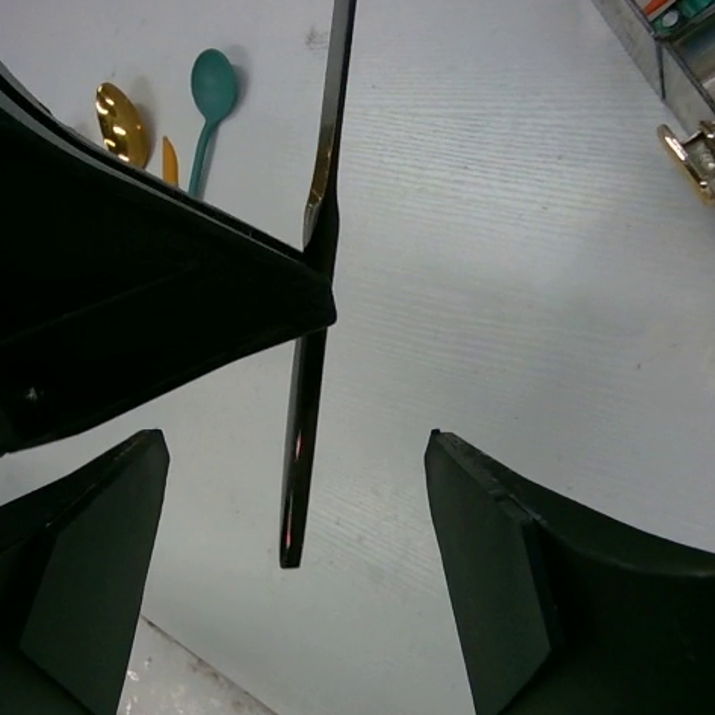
Input: Would the teal spoon @ [212, 76] appear on the left or right if this photo were shown mirrored?
Output: Right
Input: Facing the same way as the lens, would the gold spoon @ [121, 124] be off to your left or right?
Output: Left
